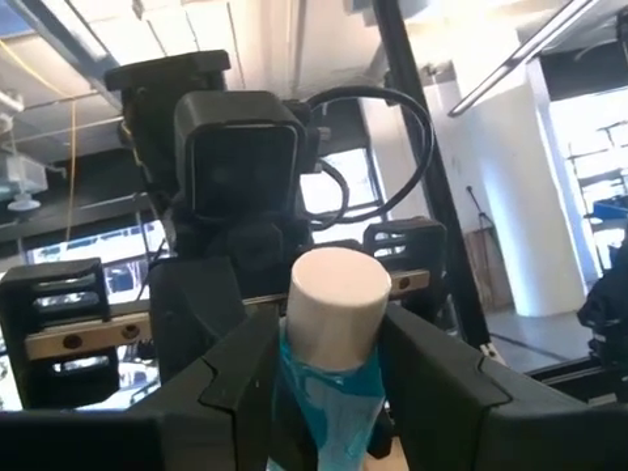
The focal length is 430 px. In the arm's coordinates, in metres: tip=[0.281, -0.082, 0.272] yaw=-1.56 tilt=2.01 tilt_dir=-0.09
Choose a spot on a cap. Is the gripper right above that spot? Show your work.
Cap: at (338, 309)
Going straight down, the gripper lands at: (355, 423)
Error right in the image ≈ 0.000 m
Error up in the image ≈ -0.023 m (as if seen from straight overhead; perspective puts the point's pixel above the landing spot)
Image right, in the arm's axes = (cos(yaw), sin(yaw)) = (cos(-1.56), sin(-1.56)) = (0.011, -1.000)
Image up, in the arm's axes = (-sin(yaw), cos(yaw)) = (1.000, 0.011)
Move = error right · image right + error up · image up = 0.000 · (0.011, -1.000) + (-0.023) · (1.000, 0.011) = (-0.023, 0.000) m
Goal = tip + move = (0.281, -0.082) + (-0.023, 0.000) = (0.258, -0.082) m
Length of the move = √((-0.023)² + 0.000²) = 0.023 m
Lined up (within 0.02 m)? 0.023 ≥ 0.02, so no
